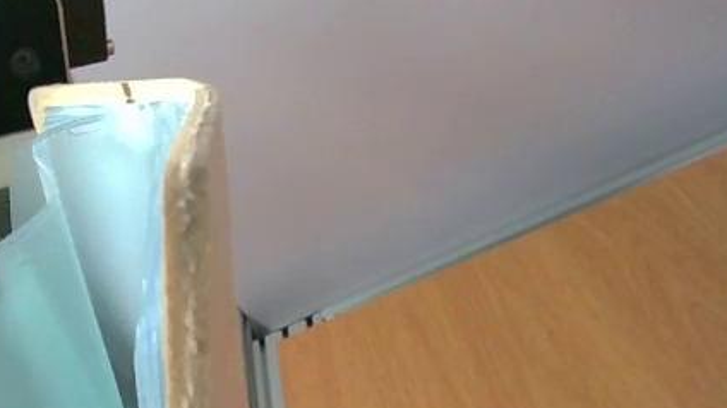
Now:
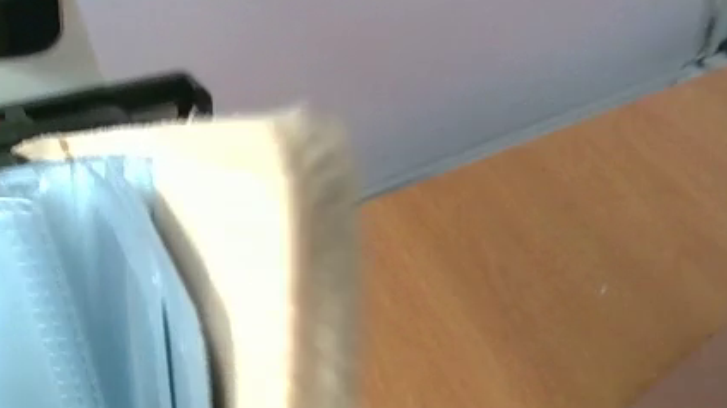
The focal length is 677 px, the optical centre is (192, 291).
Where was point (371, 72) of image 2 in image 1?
[517, 95]
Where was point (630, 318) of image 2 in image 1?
out of view
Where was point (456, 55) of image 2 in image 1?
[622, 62]
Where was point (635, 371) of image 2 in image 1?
out of view
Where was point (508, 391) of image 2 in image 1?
out of view
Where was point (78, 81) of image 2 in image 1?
moved
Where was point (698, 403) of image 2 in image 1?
out of view
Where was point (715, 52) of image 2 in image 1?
out of view
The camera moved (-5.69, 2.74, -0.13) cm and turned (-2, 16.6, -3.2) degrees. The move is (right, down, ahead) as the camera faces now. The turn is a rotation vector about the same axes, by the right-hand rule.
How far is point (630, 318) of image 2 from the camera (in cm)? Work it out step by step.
Same point in image 1: out of view, so can't triangulate
Depth by eye ≈ 51.4 cm
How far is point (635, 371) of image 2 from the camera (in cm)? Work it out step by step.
Same point in image 1: out of view, so can't triangulate
Depth by eye ≈ 48.5 cm
